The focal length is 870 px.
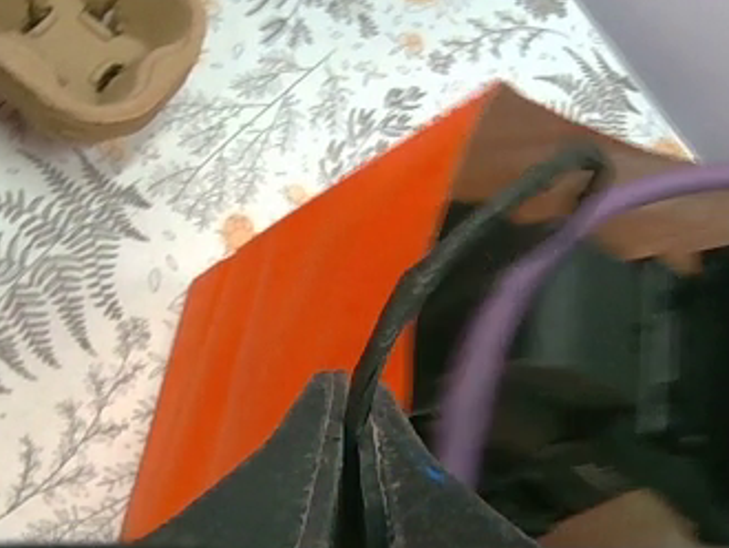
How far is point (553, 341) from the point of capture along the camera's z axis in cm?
19.5

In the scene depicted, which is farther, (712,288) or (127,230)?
(127,230)

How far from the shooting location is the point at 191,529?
81mm

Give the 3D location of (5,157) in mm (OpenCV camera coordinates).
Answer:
(-181, -58, 436)

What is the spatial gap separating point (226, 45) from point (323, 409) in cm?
42.6

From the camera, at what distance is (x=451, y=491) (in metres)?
0.09

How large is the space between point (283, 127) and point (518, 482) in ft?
1.00

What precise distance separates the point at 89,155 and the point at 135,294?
78mm

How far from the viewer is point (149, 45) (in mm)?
456

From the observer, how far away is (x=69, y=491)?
0.41 metres

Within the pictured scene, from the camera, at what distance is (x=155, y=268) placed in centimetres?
45.5

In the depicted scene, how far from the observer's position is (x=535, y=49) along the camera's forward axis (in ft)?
2.05

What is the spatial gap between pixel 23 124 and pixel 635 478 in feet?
1.14

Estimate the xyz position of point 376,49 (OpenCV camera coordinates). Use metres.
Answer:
(0.008, -0.144, 0.560)

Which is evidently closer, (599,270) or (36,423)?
(599,270)

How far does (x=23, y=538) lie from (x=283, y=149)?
0.25 meters

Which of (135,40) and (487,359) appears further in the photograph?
(135,40)

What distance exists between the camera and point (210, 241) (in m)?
0.47

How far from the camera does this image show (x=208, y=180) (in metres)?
0.48

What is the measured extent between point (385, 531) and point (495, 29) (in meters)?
0.57

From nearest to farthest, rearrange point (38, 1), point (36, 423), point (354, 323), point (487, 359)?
point (487, 359), point (354, 323), point (36, 423), point (38, 1)

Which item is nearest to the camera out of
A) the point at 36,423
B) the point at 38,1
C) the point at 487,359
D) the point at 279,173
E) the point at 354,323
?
the point at 487,359

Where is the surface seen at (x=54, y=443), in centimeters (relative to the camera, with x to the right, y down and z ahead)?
(-14.8, 8.0, 40.9)
